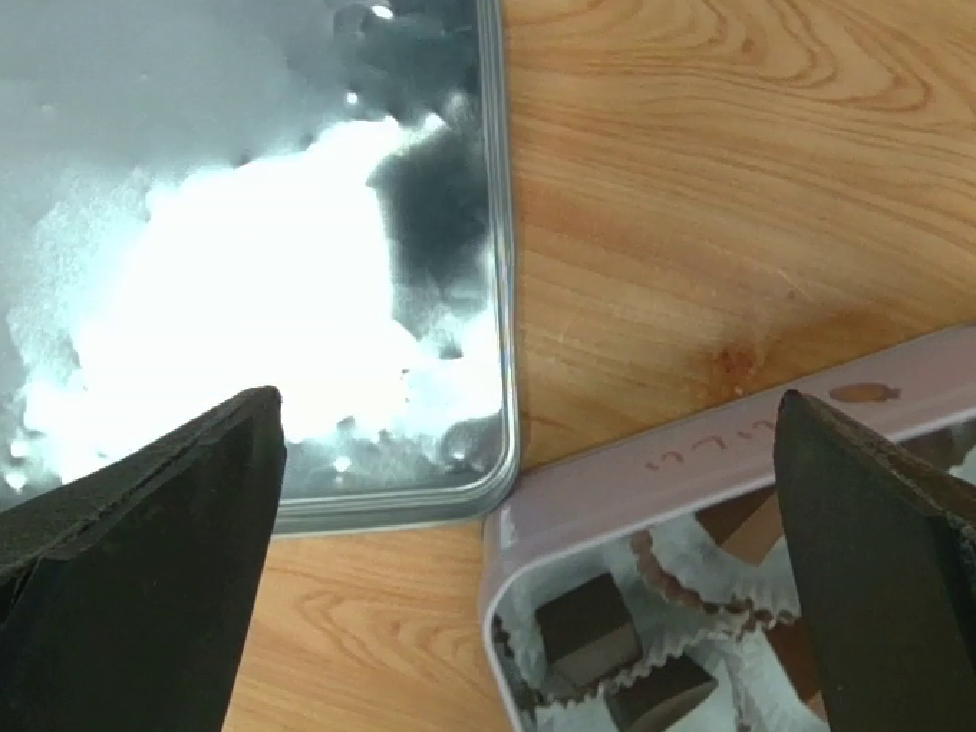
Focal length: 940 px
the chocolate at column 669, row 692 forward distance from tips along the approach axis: 5 mm
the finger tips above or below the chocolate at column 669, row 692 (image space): Above
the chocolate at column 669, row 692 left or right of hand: Right
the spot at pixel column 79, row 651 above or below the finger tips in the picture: Below
